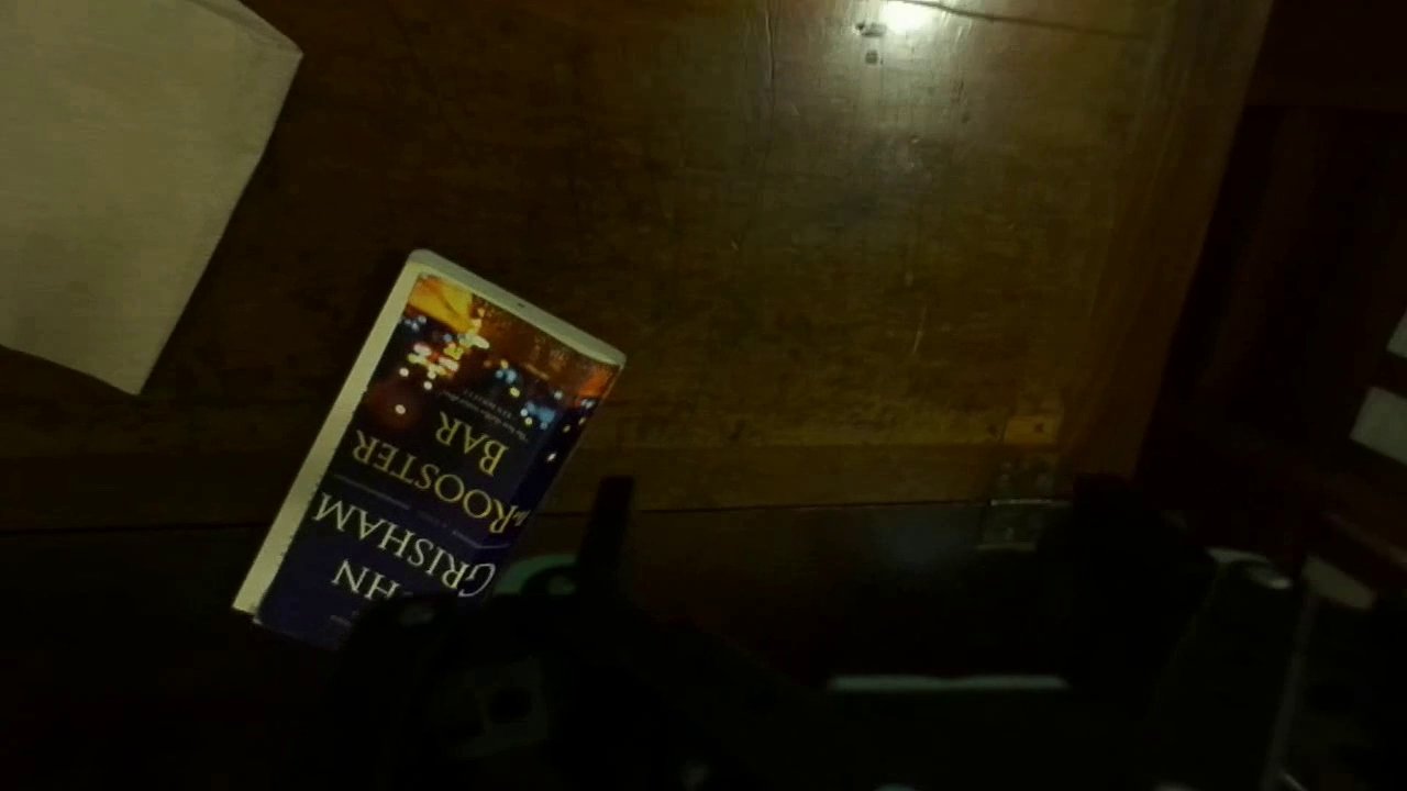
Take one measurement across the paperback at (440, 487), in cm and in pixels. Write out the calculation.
Actual size ≈ 10.1 cm
Edges: (322, 426), (521, 529)
Apparent size = √((521 − 322)² + (529 − 426)²) = 224 px
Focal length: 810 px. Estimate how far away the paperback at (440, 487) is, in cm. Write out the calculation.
Distance = focal length × actual size ÷ apparent size = 810 × 10.1 ÷ 224 = 36.5 cm
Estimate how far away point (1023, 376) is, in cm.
45.4
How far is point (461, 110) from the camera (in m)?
0.350
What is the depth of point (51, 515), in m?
0.376
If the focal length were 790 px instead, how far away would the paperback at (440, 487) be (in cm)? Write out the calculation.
Distance = focal length × actual size ÷ apparent size = 790 × 10.1 ÷ 224 = 35.6 cm
